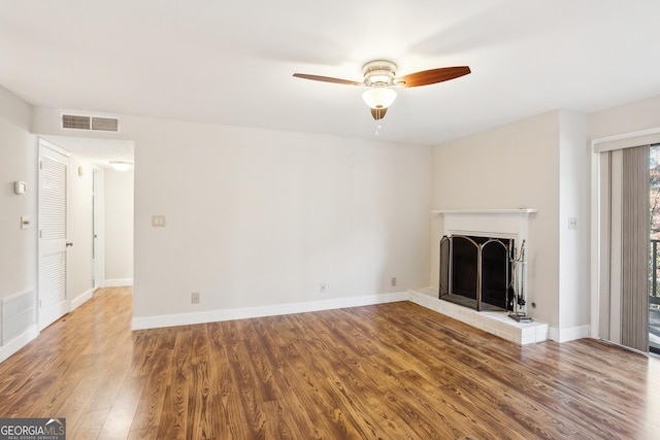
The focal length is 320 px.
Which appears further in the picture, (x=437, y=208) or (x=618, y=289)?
(x=437, y=208)

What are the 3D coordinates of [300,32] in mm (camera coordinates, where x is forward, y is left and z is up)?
(2008, 187, 1192)

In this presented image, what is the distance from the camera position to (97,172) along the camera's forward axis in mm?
5555

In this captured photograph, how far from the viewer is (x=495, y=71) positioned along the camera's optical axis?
2516 millimetres

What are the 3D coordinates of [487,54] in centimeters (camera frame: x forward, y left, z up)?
(225, -112, 118)

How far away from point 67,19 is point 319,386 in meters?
2.93

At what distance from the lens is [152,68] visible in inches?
97.5

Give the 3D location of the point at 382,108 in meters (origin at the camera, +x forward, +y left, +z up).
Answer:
(2.50, -0.41, 0.88)

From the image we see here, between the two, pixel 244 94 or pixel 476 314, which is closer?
pixel 244 94

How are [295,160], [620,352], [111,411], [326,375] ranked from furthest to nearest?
[295,160] → [620,352] → [326,375] → [111,411]

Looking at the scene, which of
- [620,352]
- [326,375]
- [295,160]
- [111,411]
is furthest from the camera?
[295,160]

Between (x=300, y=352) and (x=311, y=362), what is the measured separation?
0.23 meters

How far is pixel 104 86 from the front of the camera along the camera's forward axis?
2.81 m

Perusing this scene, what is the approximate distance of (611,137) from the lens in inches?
130

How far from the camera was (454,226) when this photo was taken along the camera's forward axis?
14.9 feet

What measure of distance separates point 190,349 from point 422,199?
387cm

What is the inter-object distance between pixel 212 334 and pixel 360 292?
2.13m

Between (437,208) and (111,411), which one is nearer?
(111,411)

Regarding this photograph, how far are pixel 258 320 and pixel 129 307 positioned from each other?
2091 mm

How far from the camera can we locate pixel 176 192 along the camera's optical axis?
3.82 meters

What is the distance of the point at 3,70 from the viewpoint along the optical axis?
2.54m

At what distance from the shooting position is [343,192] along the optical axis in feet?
15.2

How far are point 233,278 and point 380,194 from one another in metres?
2.44
